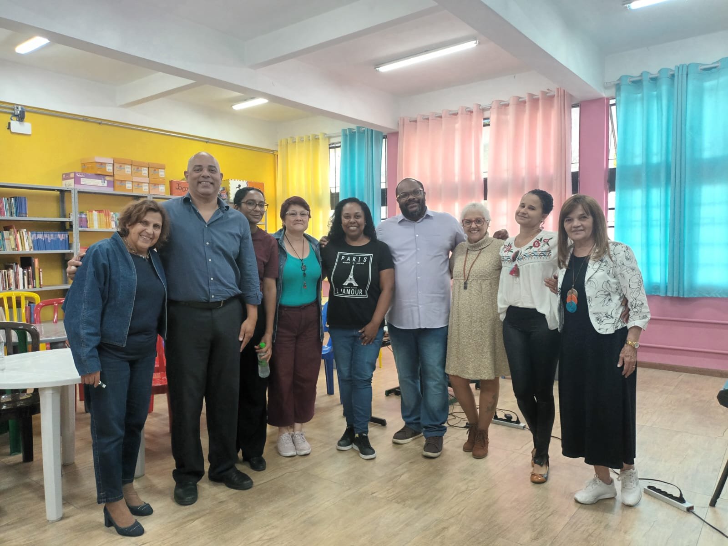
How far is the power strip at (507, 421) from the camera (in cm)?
345.9
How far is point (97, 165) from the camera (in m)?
6.180
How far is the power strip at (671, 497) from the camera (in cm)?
239.3
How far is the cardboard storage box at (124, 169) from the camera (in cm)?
637.1
